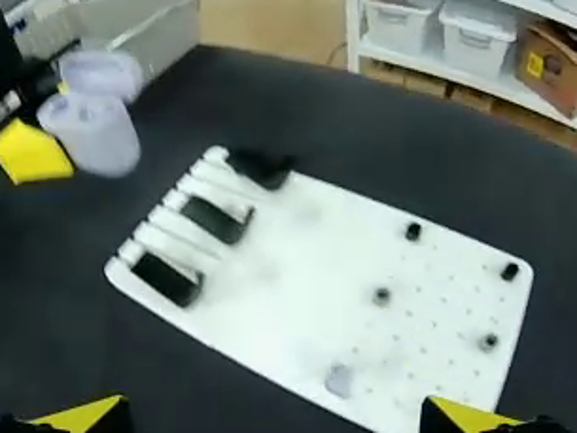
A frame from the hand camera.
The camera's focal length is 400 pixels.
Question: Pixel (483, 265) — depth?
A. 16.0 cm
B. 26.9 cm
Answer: B

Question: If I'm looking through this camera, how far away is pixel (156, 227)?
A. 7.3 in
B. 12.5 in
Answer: B

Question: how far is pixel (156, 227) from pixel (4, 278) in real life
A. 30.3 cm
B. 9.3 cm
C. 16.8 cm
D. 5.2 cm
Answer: C

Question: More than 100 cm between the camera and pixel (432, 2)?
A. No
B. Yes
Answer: B

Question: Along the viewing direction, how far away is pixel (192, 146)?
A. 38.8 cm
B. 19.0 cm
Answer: A

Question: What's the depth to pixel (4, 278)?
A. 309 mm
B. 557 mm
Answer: A

